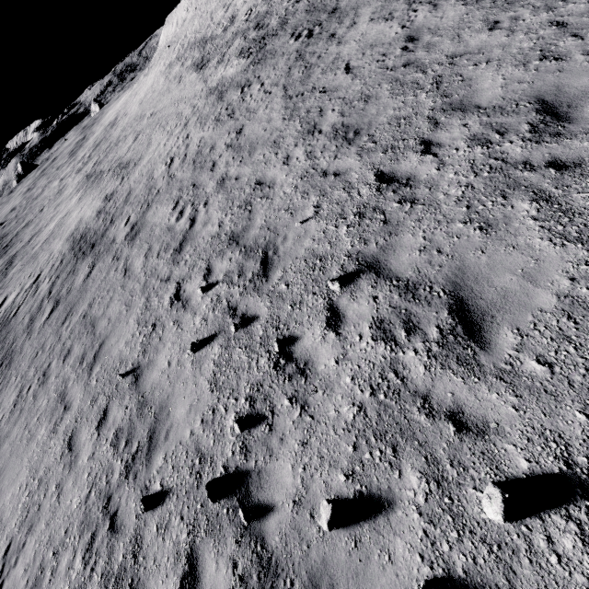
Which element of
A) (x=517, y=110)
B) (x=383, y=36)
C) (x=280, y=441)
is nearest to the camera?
(x=280, y=441)

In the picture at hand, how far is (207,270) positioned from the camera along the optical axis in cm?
781

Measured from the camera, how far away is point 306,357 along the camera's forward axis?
4871 mm

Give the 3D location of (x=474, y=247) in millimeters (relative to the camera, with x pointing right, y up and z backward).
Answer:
(2699, 711, -4418)

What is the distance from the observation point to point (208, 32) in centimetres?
3062

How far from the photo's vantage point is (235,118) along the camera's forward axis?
13.1 metres

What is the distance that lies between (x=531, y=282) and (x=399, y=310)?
165 centimetres

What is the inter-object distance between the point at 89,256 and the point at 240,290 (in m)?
11.0

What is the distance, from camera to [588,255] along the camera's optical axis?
143 inches

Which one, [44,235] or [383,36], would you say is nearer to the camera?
[383,36]

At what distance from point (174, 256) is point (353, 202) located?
5.87 m

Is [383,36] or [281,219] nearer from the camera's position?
[281,219]

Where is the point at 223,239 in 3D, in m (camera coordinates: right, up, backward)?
(-1.99, 1.53, -8.21)

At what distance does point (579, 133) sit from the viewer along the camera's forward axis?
453cm

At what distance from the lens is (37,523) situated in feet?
19.6

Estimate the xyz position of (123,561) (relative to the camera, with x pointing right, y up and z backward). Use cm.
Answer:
(-264, -414, -456)

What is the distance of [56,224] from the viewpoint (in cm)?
2294

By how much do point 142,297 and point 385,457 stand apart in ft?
26.3

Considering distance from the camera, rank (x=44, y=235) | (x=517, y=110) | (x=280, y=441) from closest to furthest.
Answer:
(x=280, y=441) < (x=517, y=110) < (x=44, y=235)

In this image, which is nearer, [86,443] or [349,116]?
[86,443]

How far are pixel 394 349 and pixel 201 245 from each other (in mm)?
6537

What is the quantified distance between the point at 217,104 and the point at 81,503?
17479 mm

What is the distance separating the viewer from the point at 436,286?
14.4 feet
